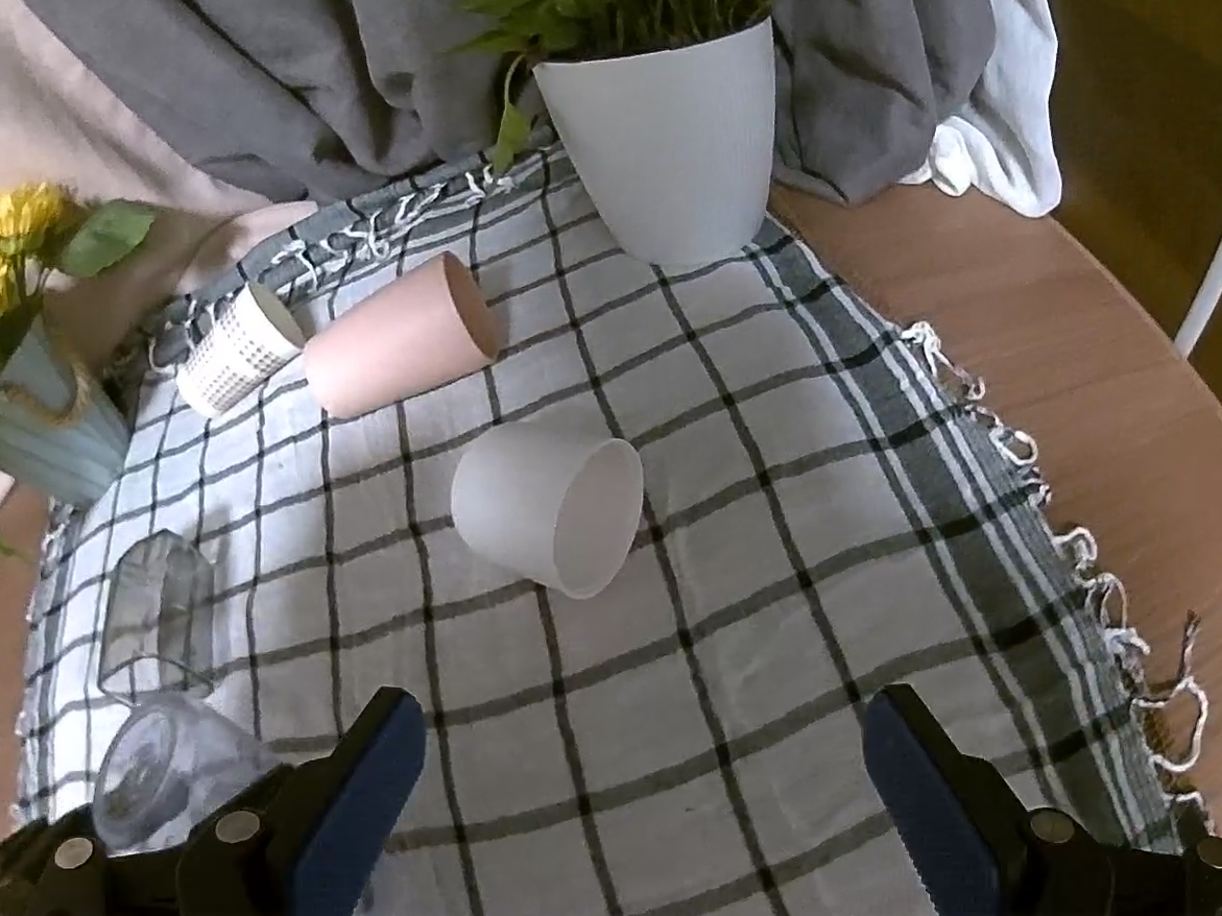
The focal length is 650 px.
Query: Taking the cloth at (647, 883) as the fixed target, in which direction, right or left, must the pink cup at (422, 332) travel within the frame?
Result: right
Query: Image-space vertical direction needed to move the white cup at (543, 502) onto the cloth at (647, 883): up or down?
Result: down
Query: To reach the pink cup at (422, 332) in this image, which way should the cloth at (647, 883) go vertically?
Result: up
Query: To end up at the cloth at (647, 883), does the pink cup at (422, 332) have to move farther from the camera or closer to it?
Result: closer
